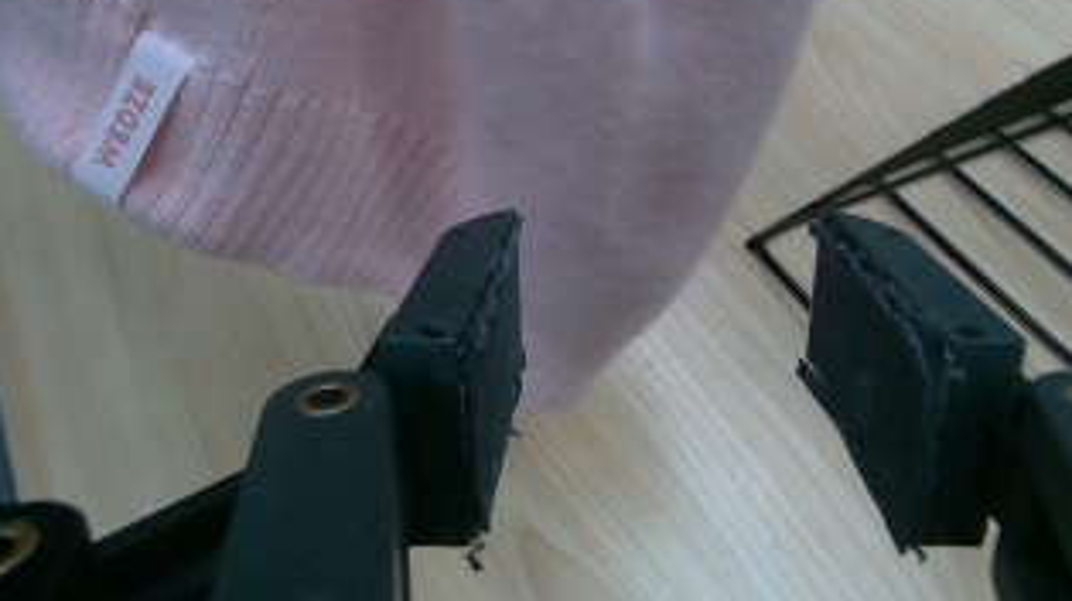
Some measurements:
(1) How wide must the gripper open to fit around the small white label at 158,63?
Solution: 0.012 m
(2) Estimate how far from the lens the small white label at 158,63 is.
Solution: 0.155 m
